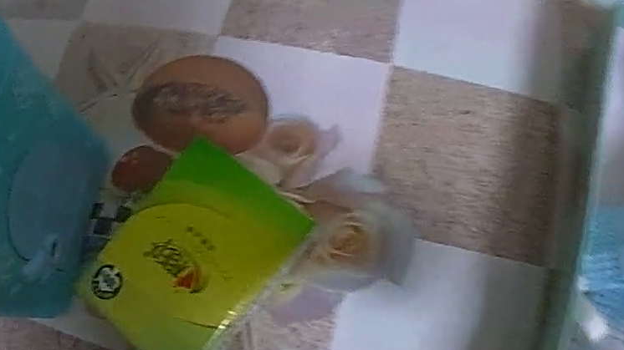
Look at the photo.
Q1. In the camera view, which way is the green tissue pack at <194, 265> from the teal-rimmed tray at <575, 294>: left or right?
A1. left

Q2. Is the green tissue pack at <194, 265> wider than 10 cm across?
A2. no

